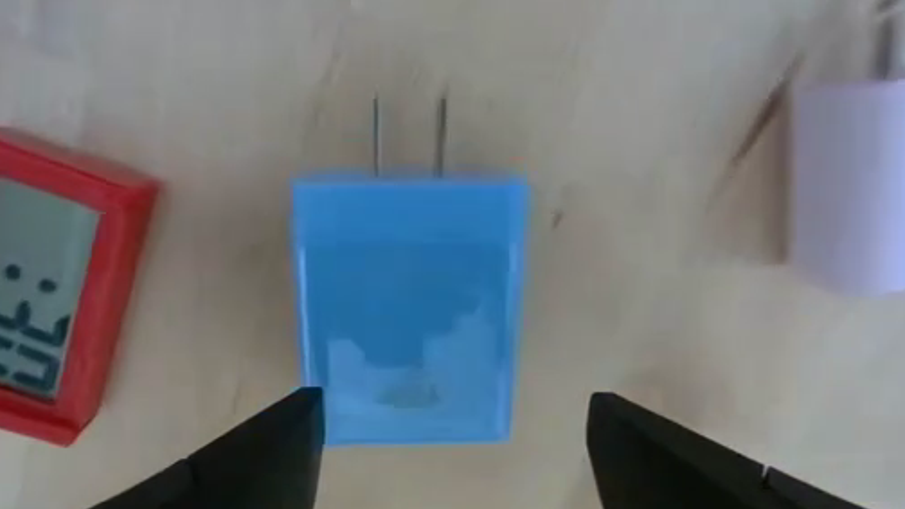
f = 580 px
Does the width of the light blue plug block at pixel (409,308) fall short of 8 cm?
=> Yes.
Where the lilac block at pixel (884,189) currently is, that's where the red block at pixel (31,285) should go; what's the move in the camera's left/right, up/down and forward/back directions? Answer in centimetres. Round it.
=> Right by 18 cm, up by 2 cm and back by 1 cm.
Which direction, right or left, would a robot push the light blue plug block at pixel (409,308) to get it to the lilac block at pixel (884,189)?
=> Right.
To bring the light blue plug block at pixel (409,308) over to the lilac block at pixel (884,189), does the robot need to move it down or up in the image?
=> Up.
